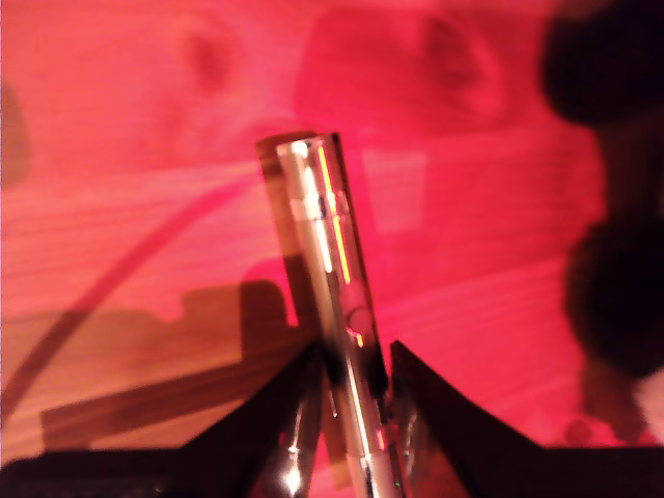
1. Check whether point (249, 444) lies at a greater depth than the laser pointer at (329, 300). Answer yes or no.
no
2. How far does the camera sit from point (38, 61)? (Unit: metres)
approximately 0.103 m
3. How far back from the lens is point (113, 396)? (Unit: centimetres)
approximately 12.0 cm
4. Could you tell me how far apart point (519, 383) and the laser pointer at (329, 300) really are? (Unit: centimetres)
approximately 9.7 cm
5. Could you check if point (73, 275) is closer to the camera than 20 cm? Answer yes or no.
yes
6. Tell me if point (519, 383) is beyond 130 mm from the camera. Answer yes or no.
yes
